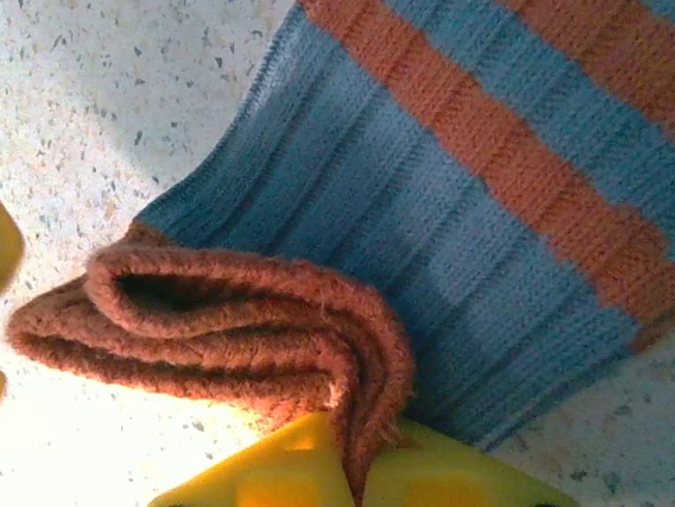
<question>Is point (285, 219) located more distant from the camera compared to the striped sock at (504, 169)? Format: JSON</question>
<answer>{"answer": true}</answer>
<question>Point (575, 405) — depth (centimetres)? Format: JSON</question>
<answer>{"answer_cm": 8.7}</answer>
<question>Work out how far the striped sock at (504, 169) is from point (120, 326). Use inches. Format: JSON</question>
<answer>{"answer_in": 2.3}</answer>
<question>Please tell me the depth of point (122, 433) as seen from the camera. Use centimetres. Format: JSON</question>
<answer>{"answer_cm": 16.7}</answer>
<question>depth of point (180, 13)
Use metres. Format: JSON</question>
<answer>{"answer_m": 0.129}</answer>
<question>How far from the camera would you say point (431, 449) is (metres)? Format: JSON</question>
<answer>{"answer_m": 0.077}</answer>
